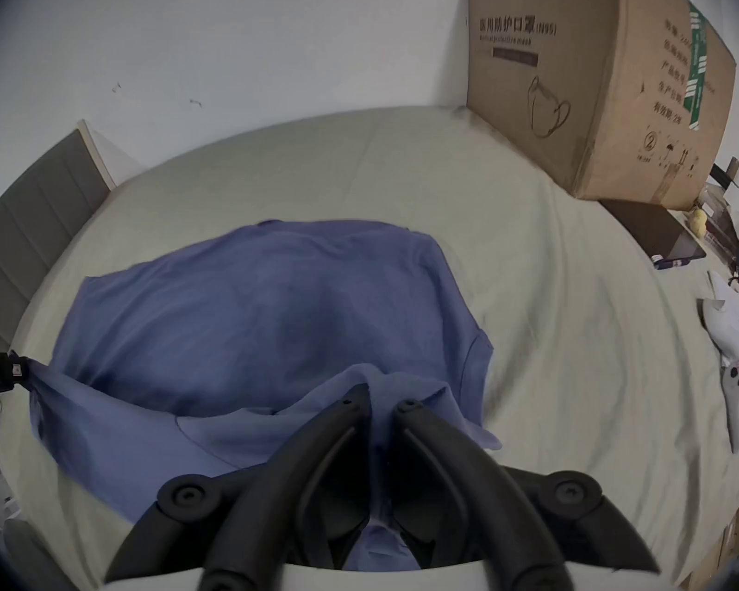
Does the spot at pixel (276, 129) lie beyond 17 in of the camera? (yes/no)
yes
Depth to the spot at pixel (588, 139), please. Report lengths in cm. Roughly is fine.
~26 cm
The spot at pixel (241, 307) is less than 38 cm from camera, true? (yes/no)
yes
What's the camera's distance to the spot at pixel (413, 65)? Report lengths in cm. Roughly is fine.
~61 cm
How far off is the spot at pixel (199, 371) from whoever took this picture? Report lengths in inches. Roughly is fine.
~8 in
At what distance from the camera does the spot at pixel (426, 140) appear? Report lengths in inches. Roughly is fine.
~19 in
